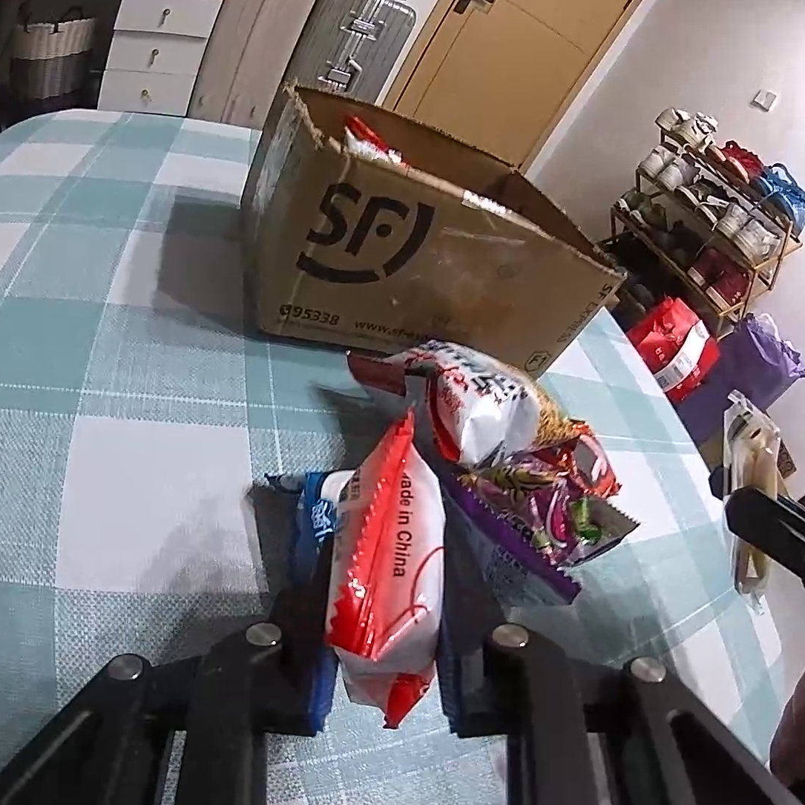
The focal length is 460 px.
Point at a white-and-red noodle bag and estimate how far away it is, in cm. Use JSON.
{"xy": [475, 403], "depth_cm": 18.1}
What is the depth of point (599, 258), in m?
0.254
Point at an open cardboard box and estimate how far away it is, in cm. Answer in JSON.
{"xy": [401, 262], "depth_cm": 20.6}
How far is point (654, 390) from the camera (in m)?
0.429
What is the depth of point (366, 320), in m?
0.232
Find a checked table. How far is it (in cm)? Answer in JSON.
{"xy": [30, 380], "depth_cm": 15.5}
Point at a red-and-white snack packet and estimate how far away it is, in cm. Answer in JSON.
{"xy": [389, 559], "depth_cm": 8.7}
